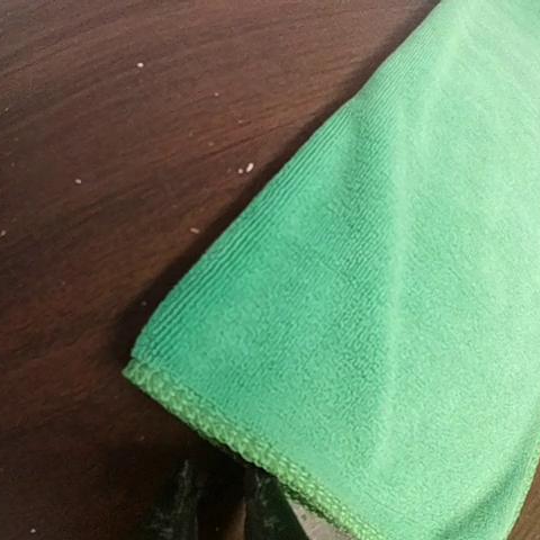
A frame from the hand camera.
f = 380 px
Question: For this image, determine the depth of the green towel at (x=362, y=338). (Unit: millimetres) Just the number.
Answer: 105

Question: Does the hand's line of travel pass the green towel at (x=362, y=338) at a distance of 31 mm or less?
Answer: nope

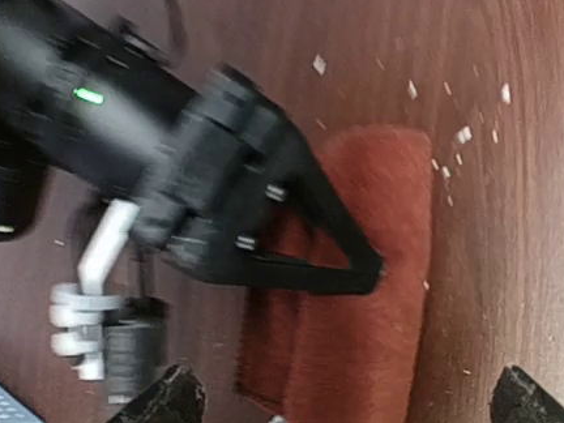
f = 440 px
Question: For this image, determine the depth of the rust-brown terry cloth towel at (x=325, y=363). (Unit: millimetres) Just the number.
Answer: 178

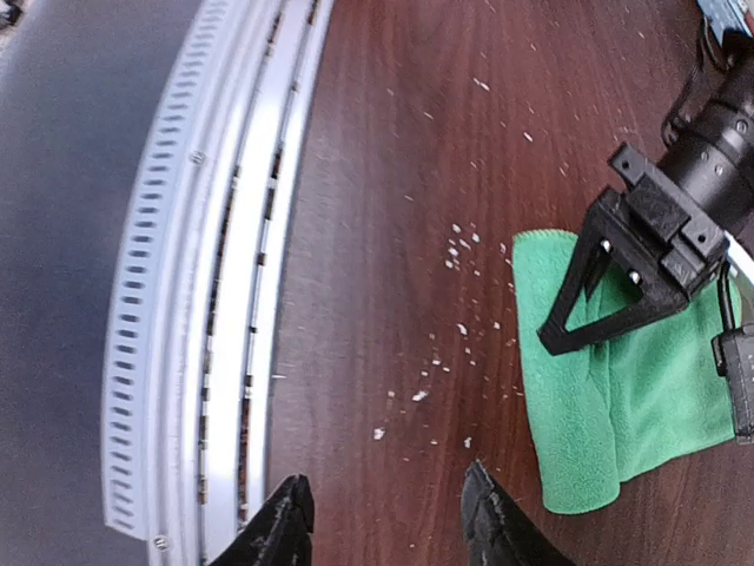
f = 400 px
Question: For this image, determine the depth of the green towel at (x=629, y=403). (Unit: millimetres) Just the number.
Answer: 203

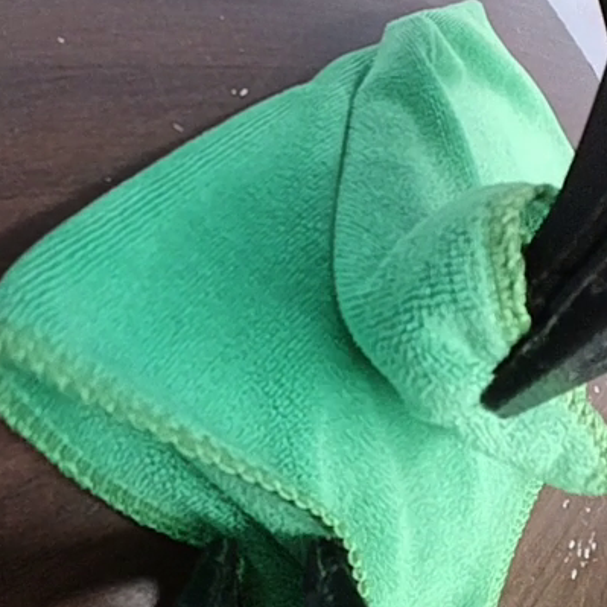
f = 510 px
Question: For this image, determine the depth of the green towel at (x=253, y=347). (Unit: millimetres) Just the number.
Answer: 106

